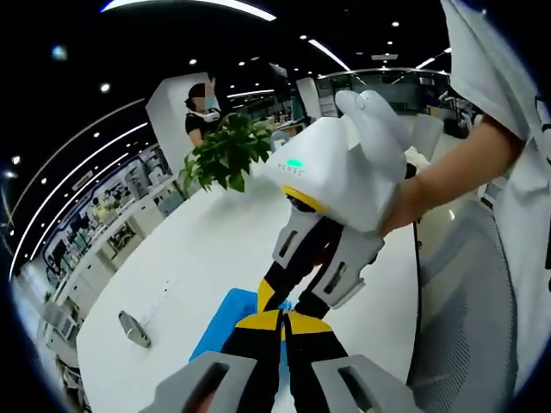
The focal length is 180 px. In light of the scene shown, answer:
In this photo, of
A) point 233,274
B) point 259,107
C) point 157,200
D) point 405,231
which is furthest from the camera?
point 259,107

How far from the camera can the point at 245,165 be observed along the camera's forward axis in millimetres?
598

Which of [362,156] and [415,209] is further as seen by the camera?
[415,209]

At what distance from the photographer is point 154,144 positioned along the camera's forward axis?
389.4 cm

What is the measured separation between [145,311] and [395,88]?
6.186m

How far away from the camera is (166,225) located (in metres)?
0.826

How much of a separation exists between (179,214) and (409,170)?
3.995ft

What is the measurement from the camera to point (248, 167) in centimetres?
60.6

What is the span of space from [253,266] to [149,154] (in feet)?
18.217

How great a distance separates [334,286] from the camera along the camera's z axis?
126 millimetres

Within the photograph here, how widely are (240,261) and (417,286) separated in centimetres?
39.1

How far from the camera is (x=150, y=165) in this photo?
156.38 inches

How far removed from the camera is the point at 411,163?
721 millimetres

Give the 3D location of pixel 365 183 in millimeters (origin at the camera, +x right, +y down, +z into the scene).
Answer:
(39, -19, 81)

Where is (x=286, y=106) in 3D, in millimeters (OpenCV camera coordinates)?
(36, -3337, 4486)

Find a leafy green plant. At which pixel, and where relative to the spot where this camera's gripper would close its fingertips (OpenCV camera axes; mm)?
(225, 154), offset (-186, -268, 400)

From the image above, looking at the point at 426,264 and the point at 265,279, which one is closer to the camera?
the point at 265,279

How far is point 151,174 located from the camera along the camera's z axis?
8.080 feet
